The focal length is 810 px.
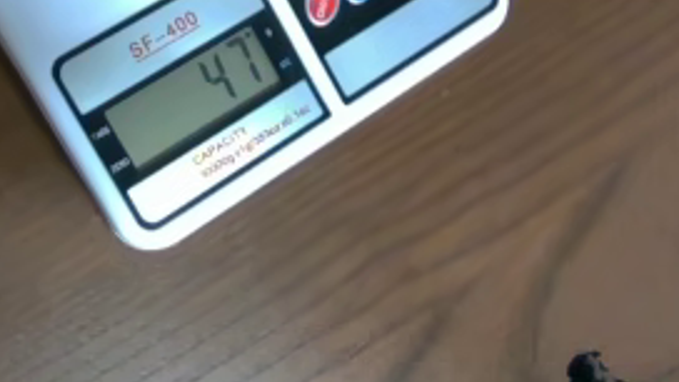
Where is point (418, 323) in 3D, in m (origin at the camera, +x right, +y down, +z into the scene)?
(0.023, 0.042, 0.271)

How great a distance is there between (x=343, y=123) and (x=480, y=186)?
5.9 centimetres

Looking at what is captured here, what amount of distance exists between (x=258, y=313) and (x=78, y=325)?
0.179 feet

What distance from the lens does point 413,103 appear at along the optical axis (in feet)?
0.908

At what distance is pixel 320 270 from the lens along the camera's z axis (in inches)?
10.15

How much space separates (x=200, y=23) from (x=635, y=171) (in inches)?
6.76

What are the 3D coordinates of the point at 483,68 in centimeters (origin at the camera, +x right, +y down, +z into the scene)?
(4.8, -4.2, 29.1)

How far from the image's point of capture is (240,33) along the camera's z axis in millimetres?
235

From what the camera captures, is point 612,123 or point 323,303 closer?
point 323,303

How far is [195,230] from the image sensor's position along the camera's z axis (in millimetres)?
240

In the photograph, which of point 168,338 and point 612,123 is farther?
point 612,123

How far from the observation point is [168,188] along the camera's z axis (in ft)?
0.736

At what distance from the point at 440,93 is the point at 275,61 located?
6.7cm

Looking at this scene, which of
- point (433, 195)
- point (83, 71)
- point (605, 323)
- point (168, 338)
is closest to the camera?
point (83, 71)

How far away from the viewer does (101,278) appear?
0.226m

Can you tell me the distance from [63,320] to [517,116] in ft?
0.552

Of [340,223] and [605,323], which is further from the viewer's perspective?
[605,323]

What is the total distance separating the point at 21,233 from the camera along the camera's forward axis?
0.709ft

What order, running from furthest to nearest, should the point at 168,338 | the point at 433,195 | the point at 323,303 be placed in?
the point at 433,195 > the point at 323,303 > the point at 168,338

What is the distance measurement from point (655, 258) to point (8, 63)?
0.233 m

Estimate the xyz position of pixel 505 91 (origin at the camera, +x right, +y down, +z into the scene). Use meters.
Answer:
(0.055, -0.035, 0.294)

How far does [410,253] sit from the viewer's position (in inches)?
10.71

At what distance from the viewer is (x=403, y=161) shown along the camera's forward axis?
10.78 inches
